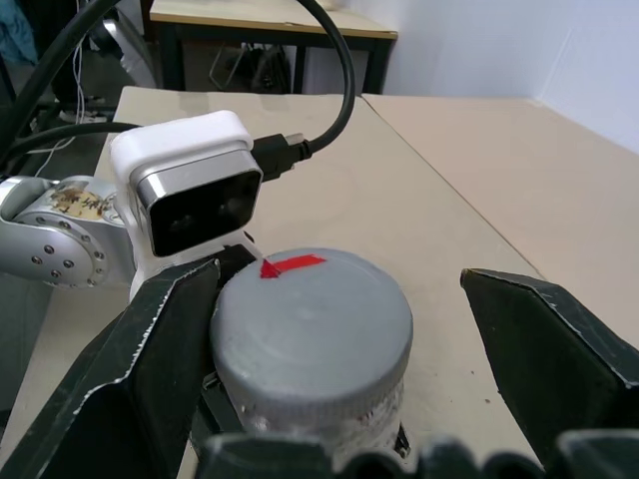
the lid - width = 0.04 m.
the lid range from camera = 0.09 m.
